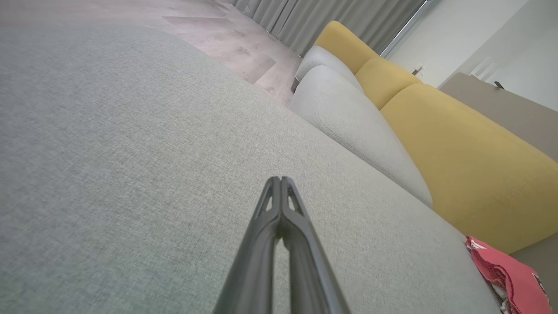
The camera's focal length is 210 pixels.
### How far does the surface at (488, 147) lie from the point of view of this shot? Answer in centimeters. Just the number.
73.0

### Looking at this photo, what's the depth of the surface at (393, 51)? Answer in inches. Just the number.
109.1

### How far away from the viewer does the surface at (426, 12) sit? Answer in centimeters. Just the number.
253.9

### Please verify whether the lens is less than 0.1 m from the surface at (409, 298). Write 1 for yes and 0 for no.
0

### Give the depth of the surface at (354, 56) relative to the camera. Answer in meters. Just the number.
2.449

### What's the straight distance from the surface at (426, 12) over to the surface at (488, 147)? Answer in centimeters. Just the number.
280.7

